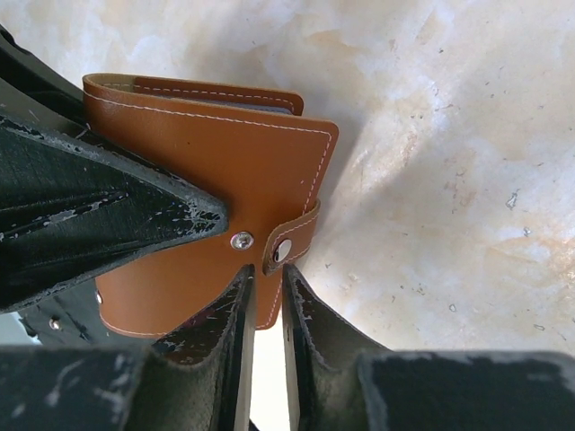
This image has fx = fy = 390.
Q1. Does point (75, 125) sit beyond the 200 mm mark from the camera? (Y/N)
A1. N

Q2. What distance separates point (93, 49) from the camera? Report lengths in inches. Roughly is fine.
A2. 8 in

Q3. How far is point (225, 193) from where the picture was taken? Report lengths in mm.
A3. 133 mm

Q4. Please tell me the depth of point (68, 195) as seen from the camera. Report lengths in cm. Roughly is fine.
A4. 11 cm

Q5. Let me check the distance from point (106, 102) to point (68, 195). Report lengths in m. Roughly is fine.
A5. 0.03 m

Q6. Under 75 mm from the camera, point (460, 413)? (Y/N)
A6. Y

